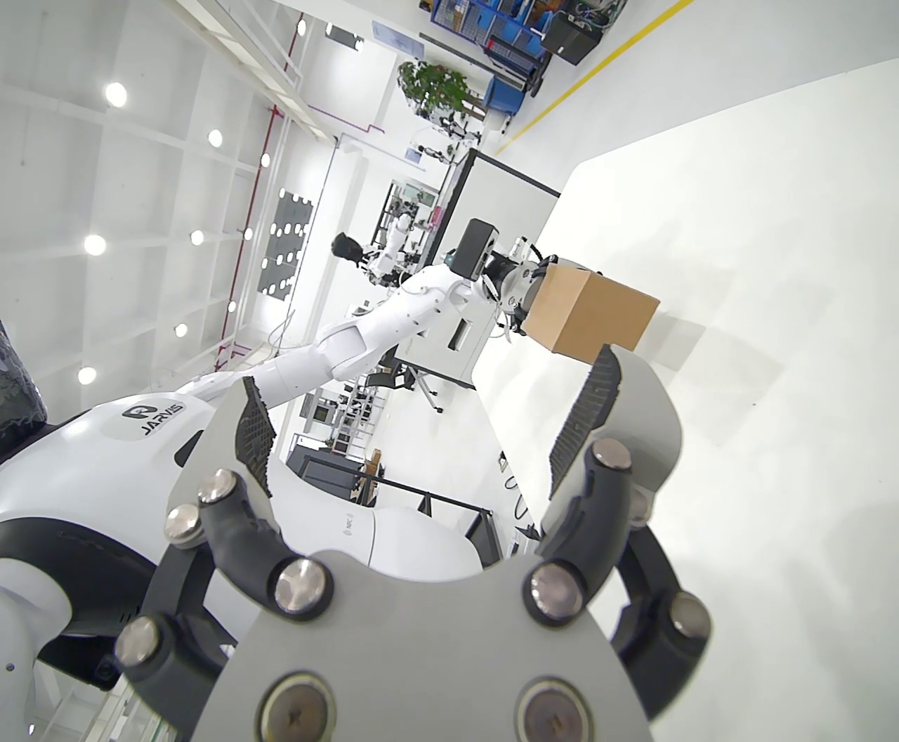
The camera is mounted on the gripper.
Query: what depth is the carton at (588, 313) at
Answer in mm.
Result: 311 mm or so.
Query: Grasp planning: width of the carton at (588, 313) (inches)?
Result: 3.2 in
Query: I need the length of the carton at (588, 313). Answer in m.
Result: Somewhere around 0.115 m.
